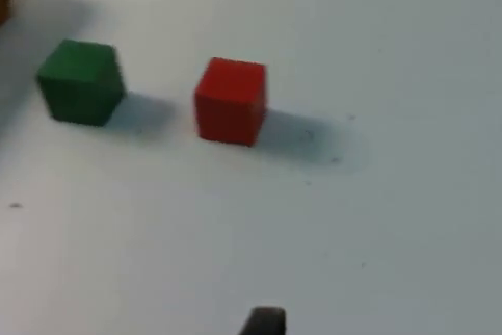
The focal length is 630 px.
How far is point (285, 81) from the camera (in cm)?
59.7
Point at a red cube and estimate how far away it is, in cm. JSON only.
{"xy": [230, 100], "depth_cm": 50.6}
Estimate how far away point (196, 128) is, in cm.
54.7
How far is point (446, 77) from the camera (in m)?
0.602
